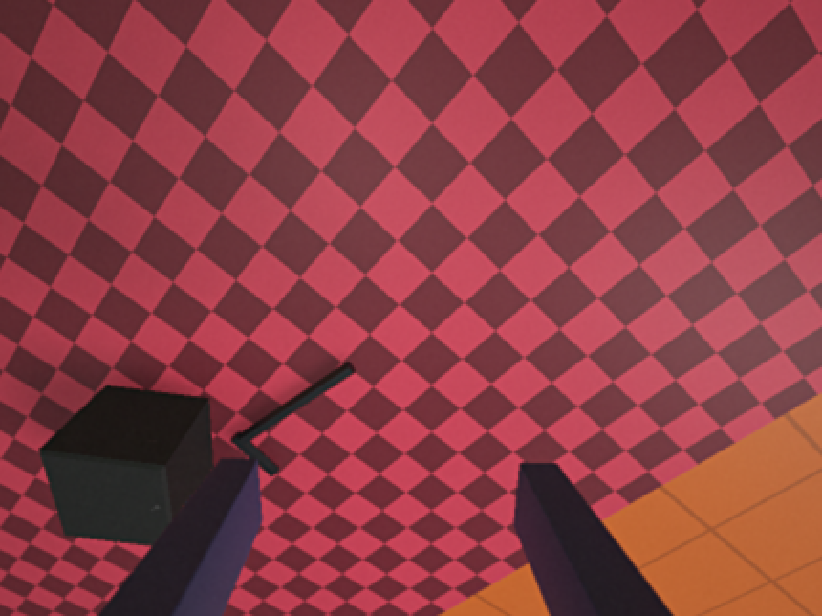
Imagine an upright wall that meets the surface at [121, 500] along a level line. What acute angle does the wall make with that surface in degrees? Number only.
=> 90
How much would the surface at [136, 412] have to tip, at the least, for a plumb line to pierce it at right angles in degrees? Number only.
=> 90
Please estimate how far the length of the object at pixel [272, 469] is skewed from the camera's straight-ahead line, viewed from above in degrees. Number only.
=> 57
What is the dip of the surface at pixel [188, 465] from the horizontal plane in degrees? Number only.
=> 90
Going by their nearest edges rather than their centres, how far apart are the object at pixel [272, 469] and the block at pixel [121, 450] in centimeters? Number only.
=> 0.7
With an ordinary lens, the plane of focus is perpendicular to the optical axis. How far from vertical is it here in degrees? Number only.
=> 67
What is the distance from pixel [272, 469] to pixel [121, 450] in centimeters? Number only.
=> 5.3
